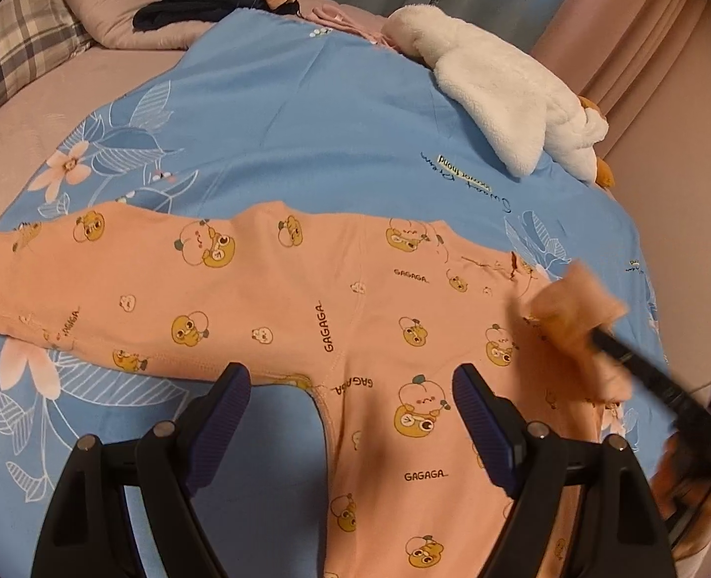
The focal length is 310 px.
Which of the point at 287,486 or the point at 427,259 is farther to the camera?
the point at 427,259

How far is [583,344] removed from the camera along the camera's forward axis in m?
0.208

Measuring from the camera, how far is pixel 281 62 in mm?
348

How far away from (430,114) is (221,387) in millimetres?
503

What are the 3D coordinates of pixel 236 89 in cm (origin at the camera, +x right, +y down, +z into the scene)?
(-15.8, -26.4, 31.9)

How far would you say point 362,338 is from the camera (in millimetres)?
208

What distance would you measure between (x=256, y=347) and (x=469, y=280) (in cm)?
21.3

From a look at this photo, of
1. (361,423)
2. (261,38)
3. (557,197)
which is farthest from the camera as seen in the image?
(557,197)

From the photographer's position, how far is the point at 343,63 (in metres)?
0.390

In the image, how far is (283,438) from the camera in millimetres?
158

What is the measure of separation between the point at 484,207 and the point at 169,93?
17.81 inches

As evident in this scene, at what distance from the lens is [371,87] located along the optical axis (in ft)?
1.338

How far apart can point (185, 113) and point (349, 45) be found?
303mm

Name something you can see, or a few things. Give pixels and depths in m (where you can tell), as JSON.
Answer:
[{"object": "small peach-pink shirt", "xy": [304, 300], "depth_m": 0.203}, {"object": "white plush goose", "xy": [503, 101], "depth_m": 0.411}, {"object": "plaid pillow", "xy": [11, 62]}, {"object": "blue floral sheet", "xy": [304, 127], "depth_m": 0.325}, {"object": "raised cuff", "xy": [572, 304], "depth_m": 0.216}, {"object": "pink pillow", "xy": [105, 13]}]

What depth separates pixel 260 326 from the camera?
0.607ft

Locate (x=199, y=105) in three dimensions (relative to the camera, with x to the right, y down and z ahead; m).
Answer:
(-0.192, -0.224, 0.287)

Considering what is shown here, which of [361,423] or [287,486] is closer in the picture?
[287,486]

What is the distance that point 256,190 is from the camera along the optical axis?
0.245 m
